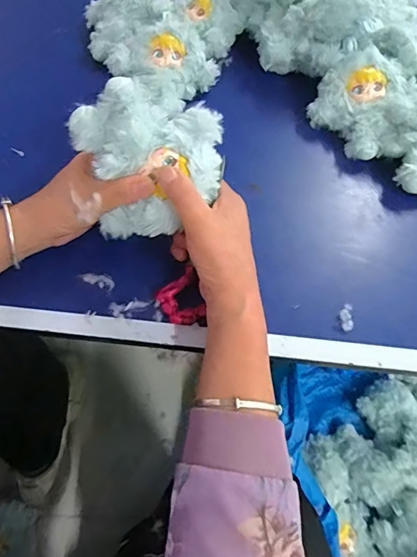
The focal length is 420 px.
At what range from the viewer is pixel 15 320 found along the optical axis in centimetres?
37.5

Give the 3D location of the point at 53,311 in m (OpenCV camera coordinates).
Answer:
(-0.144, 0.028, 0.384)

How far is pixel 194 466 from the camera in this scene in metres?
0.318

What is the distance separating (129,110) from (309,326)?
254 mm

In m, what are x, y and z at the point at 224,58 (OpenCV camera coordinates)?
(0.021, -0.299, 0.529)

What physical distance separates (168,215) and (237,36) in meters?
0.357

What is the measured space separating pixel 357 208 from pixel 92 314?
305mm

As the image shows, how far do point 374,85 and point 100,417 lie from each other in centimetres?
75.2

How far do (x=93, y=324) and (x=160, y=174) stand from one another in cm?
15.2

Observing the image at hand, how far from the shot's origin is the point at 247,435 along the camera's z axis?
320 millimetres

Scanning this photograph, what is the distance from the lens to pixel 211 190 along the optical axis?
1.145 feet

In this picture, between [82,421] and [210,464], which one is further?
[82,421]

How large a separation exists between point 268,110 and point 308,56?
0.092 metres

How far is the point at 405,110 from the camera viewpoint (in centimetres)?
45.3

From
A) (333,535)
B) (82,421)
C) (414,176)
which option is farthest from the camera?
(82,421)

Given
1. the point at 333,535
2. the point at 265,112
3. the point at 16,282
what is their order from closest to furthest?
the point at 16,282
the point at 265,112
the point at 333,535

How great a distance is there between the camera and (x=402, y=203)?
1.577 ft

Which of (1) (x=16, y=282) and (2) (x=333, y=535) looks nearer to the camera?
(1) (x=16, y=282)

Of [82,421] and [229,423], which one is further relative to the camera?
[82,421]

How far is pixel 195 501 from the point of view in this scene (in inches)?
12.22

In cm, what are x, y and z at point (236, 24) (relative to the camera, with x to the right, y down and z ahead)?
(3.8, -34.4, 52.1)

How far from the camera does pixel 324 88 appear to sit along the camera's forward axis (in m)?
0.488

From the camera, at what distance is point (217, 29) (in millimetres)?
506
